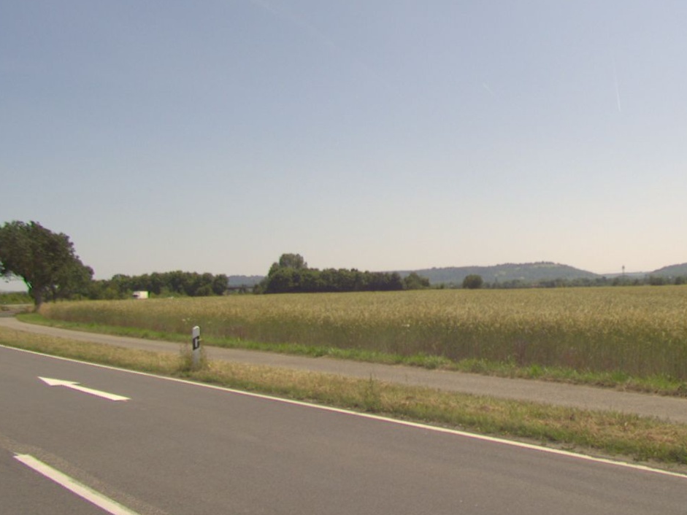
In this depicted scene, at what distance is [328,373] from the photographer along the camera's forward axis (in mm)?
16360

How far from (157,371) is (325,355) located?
202 inches

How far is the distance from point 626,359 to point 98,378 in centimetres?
1092

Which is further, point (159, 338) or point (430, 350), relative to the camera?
point (159, 338)

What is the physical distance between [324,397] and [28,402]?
15.1 feet

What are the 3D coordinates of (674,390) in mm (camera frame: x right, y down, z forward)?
(5523, 2163, 11540)

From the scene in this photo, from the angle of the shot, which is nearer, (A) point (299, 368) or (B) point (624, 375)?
(B) point (624, 375)

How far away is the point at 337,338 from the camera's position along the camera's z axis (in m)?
23.0

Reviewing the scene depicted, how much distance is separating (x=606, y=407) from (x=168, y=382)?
8558mm

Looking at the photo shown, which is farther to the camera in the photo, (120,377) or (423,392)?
(120,377)

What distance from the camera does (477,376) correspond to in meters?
15.2

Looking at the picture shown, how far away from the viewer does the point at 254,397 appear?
474 inches

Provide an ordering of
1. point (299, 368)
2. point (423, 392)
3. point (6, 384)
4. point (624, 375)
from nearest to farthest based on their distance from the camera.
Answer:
point (423, 392) → point (624, 375) → point (6, 384) → point (299, 368)

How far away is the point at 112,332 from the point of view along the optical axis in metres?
37.3

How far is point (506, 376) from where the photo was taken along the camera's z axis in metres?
14.4

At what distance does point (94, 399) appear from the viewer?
40.3ft

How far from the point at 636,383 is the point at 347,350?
10.9 meters

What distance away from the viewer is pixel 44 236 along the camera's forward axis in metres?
80.2

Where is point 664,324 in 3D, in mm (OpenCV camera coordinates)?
(6496, 1321, 14036)

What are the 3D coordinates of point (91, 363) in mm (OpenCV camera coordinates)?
(-6628, 2770, 20227)

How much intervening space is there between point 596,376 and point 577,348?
7.64 feet

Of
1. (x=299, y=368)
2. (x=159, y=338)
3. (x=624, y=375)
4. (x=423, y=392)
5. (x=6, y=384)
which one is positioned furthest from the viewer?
(x=159, y=338)

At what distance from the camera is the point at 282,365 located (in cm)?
1915
